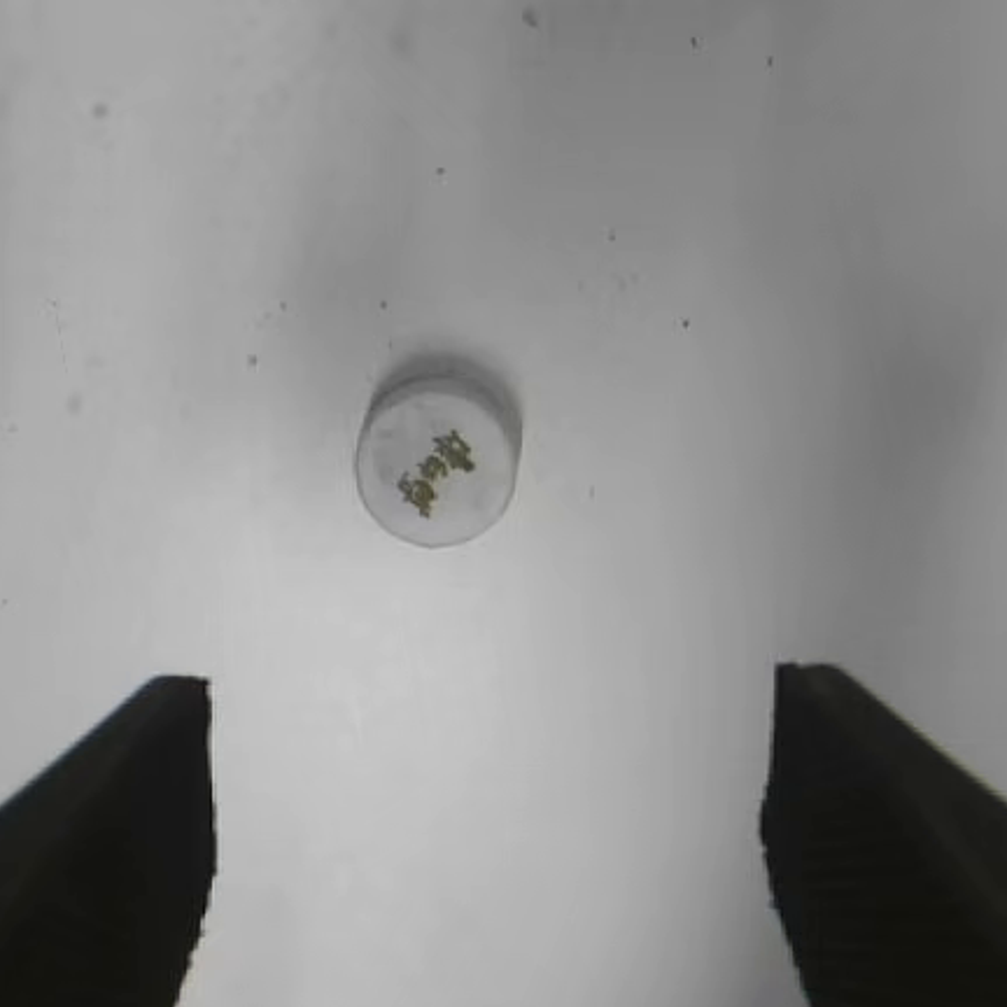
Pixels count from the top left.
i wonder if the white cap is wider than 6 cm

No.

